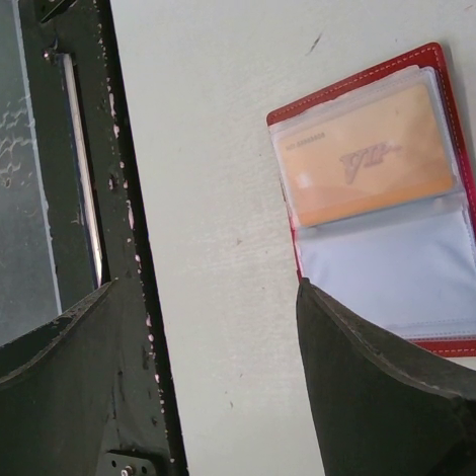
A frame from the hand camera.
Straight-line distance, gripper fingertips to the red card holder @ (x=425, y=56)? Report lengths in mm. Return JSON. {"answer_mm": 173}
